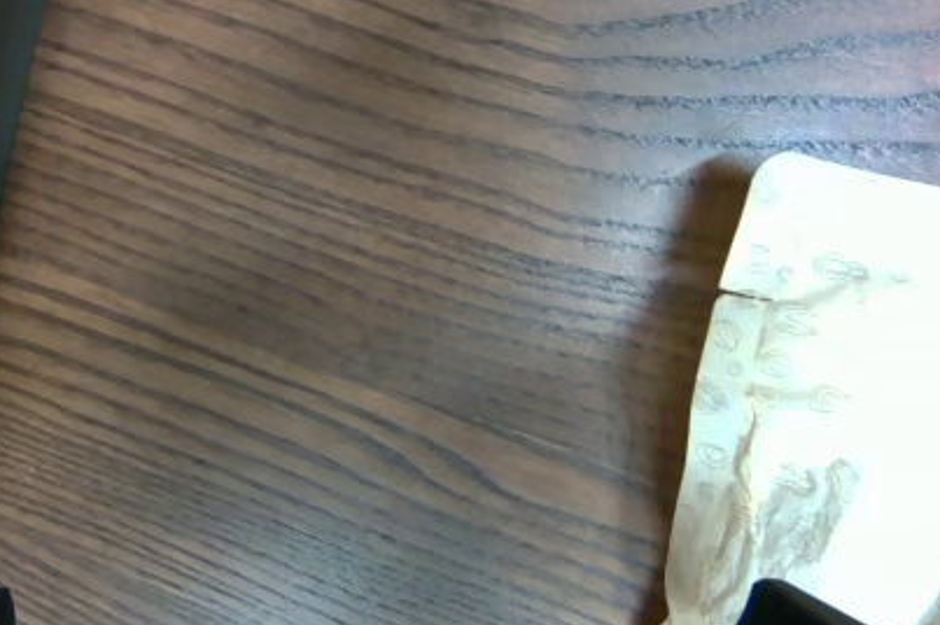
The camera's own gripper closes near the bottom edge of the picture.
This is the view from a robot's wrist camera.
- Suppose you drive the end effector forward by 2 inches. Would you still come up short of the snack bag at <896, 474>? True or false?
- false
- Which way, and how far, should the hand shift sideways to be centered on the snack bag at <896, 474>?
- 8.7 centimetres right, roughly.
